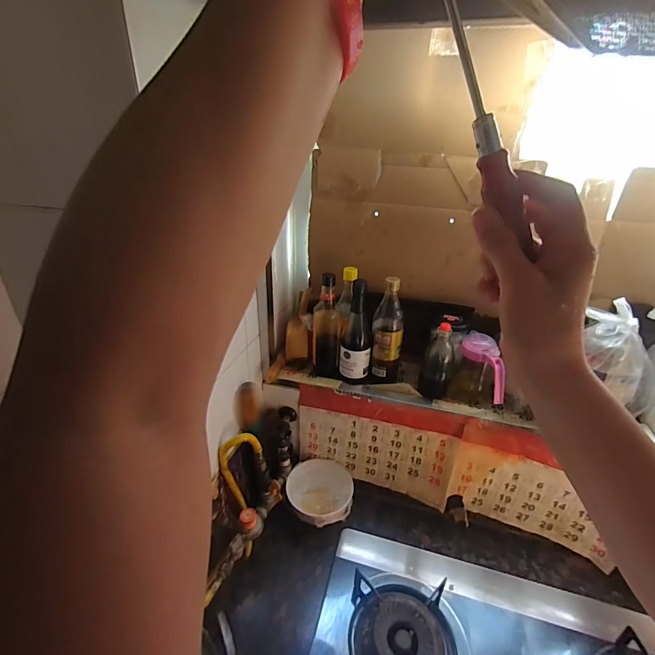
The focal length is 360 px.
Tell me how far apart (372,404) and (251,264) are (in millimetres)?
643

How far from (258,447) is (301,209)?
52.6cm

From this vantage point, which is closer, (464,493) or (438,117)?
(438,117)

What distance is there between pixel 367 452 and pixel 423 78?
30.17 inches

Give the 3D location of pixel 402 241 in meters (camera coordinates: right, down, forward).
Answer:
(0.166, -0.189, 0.798)

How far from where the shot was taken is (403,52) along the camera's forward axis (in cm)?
64.9

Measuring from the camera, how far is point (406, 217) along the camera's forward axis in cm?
77.8

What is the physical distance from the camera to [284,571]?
0.708 metres

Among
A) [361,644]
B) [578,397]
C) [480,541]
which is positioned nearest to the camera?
[578,397]

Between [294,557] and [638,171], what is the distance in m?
1.000

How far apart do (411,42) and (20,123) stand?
619mm

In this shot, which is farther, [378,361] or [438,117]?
[378,361]

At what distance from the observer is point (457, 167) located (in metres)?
0.712

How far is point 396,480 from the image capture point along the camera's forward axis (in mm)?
823

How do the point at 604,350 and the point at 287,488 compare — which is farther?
the point at 287,488

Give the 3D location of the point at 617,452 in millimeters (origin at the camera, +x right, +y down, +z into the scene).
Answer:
(176, 76, 218)

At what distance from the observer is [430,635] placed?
1.964ft

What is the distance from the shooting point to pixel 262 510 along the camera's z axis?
751 mm

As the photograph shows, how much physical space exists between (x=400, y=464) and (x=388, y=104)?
74.6 centimetres

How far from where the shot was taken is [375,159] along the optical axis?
74.4 cm

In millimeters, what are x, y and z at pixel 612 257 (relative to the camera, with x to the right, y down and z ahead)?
(592, -145, 750)

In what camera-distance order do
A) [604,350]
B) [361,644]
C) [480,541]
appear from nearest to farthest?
1. [361,644]
2. [604,350]
3. [480,541]

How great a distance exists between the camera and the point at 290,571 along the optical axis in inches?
27.93
